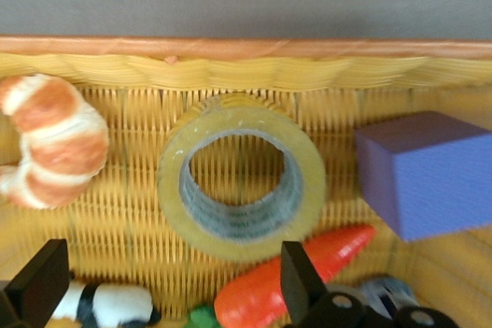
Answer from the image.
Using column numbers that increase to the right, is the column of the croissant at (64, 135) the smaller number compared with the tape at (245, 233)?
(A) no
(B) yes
(B) yes
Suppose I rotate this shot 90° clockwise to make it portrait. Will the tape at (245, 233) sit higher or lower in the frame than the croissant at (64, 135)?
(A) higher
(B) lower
(B) lower
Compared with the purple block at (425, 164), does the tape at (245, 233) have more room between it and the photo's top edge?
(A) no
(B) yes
(B) yes
